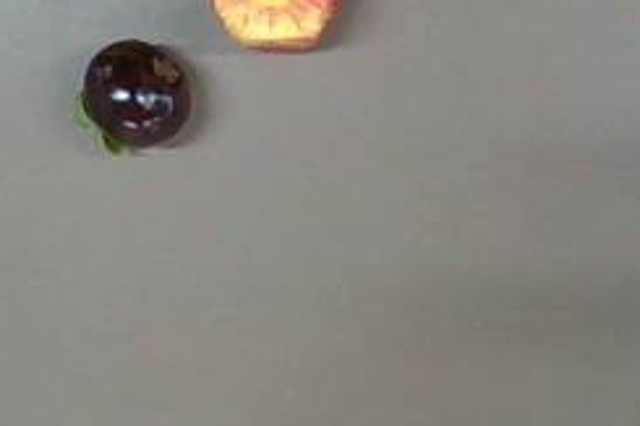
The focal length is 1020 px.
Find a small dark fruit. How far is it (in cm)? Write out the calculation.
Pixel: (139, 100)
Opposite edges: (95, 56), (174, 135)
Size in the image = sqrt((174 - 95)^2 + (135 - 56)^2) = 112 px
Physical size ≈ 6.1 cm
Depth = focal length * physical size / size in the image = 1020 * 6.1 / 112 = 55.6 cm
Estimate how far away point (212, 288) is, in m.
0.622
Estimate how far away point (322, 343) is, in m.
0.625
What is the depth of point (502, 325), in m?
0.622
